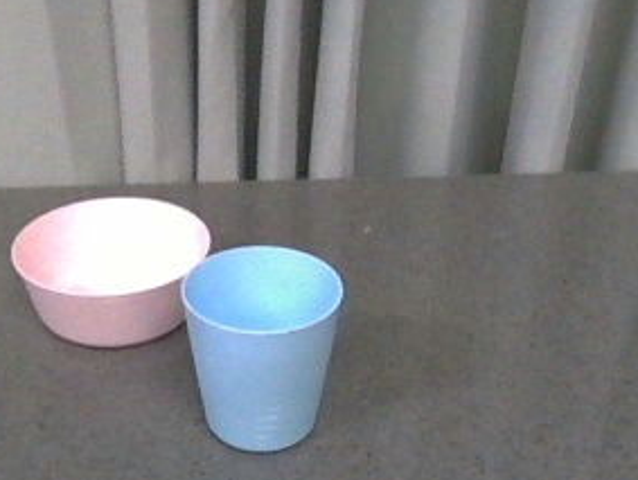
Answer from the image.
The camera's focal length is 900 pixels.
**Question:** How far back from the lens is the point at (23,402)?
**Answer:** 467mm

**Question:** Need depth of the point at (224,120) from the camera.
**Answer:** 700mm

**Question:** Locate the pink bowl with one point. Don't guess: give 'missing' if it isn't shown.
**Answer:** (104,269)

